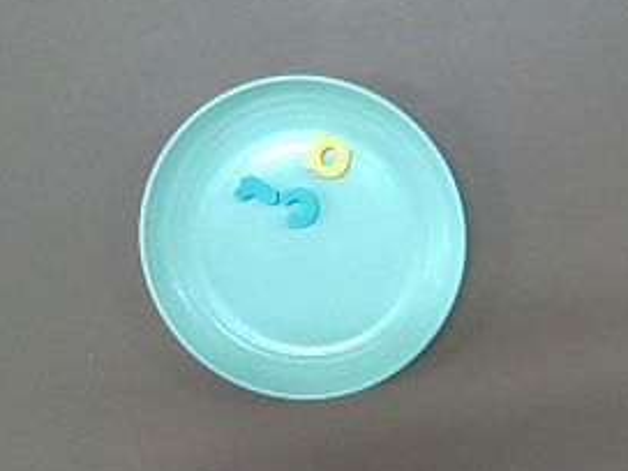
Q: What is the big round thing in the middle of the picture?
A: A light turquoise plate
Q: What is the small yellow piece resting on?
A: The plate
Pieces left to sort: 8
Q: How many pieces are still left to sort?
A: There are 8 pieces left to sort.
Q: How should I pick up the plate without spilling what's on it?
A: Grip it by the rim and keep it level as you lift.
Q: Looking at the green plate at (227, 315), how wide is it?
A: 19.9 cm.
